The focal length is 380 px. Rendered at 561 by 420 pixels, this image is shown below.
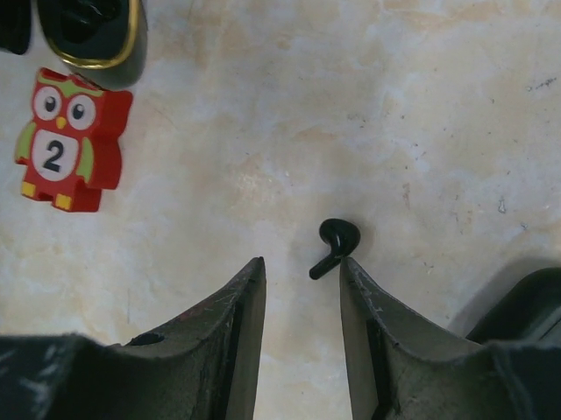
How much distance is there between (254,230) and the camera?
0.617ft

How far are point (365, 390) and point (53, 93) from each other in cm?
21.1

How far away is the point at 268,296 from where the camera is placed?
0.186 metres

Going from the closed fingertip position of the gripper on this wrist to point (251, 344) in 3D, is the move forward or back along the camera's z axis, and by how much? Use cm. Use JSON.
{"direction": "back", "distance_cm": 4.4}

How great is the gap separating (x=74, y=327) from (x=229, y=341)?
18.9 cm

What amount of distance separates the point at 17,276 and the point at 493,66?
0.284m

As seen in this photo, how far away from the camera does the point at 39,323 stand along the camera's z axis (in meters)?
0.237

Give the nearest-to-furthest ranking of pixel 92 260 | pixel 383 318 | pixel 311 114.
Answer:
pixel 383 318
pixel 311 114
pixel 92 260

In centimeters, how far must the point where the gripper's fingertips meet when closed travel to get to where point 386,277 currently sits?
4.3

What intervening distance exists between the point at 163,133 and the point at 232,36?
0.062 metres

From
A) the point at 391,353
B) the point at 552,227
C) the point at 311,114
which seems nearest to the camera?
the point at 391,353

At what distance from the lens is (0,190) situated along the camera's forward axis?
24.7cm

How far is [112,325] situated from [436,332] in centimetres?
19.4

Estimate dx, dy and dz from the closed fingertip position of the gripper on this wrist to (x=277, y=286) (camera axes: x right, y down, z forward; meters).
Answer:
(-0.010, 0.016, 0.035)

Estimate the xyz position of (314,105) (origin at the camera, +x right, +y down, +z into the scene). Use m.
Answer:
(0.016, -0.049, 0.178)

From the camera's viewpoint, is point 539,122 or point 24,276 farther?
point 24,276

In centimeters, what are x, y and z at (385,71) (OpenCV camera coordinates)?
(4.7, -6.2, 16.6)

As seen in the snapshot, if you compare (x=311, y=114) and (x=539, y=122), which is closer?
(x=539, y=122)

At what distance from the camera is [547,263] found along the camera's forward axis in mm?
144

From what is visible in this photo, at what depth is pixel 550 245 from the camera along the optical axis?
0.470 ft

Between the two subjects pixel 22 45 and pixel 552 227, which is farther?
pixel 552 227

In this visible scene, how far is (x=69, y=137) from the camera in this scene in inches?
8.03

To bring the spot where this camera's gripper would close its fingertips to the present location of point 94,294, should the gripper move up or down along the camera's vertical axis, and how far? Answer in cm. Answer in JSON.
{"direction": "down", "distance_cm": 2.6}

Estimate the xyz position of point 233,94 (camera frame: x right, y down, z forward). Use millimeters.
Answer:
(-23, -58, 192)

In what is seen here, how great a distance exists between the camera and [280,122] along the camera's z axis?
183 millimetres

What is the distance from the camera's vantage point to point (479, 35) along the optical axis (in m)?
0.153
